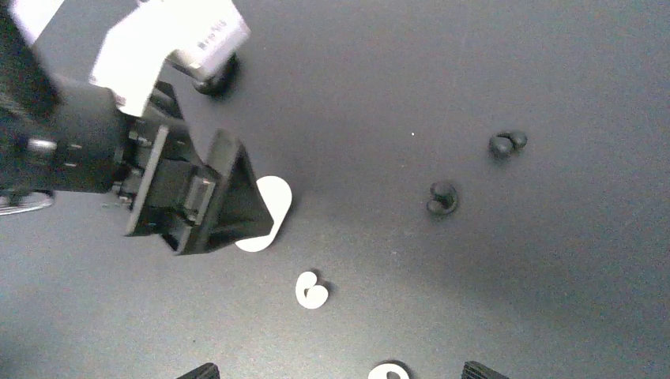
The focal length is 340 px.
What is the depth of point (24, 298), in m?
0.352
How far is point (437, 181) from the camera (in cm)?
27.6
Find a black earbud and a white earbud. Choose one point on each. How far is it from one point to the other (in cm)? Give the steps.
Black earbud: pixel (440, 205), depth ≈ 26.0 cm
White earbud: pixel (310, 300), depth ≈ 26.2 cm
Offset across the image ≈ 12.3 cm
Depth offset = 26.2 − 26.0 = 0.2 cm
Straight-line distance = √(offset across the image² + depth offset²) = √(12.3² + 0.2²) = 12.3 cm
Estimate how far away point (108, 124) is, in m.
0.158
